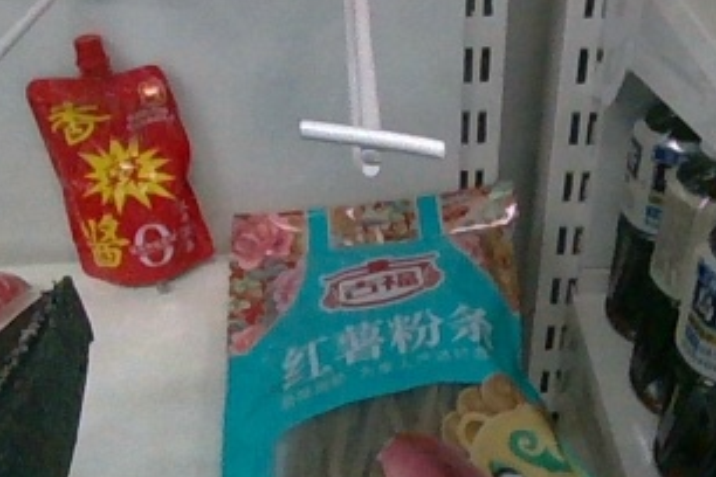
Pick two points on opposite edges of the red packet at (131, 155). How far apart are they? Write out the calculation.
Physical size ~ 8.9 cm
Edges: (58, 179), (185, 138)
Size in pixels = sqrt((185 - 58)**2 + (179 - 138)**2) = 133 px
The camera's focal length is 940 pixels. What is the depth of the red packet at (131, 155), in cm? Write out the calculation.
Distance = focal length * physical size / size in pixels = 940 * 8.9 / 133 = 62.9 cm
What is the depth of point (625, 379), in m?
0.646
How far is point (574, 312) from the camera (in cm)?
71.4
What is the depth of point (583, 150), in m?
0.662
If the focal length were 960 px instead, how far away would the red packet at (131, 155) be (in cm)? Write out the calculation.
Distance = focal length * physical size / size in pixels = 960 * 8.9 / 133 = 64.2 cm
